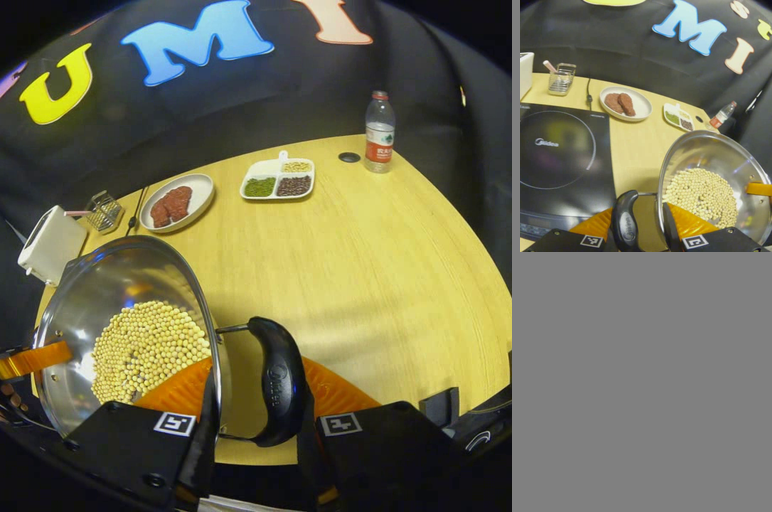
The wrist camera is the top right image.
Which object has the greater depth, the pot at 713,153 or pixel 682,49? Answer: Pixel 682,49, I'd say.
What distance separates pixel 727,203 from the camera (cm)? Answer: Its depth is about 19.6 cm.
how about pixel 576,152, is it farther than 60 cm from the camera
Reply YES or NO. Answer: NO
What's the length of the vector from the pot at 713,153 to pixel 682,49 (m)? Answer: That's roughly 0.625 m.
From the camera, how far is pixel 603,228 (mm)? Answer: 74 mm from the camera.
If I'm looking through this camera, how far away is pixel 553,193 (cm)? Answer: Roughly 16.3 cm.
